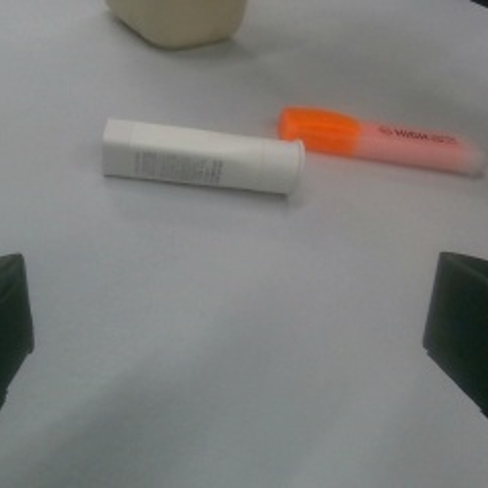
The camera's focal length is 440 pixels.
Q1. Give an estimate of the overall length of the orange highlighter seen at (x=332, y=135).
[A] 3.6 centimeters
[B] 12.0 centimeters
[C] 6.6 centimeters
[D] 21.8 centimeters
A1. B

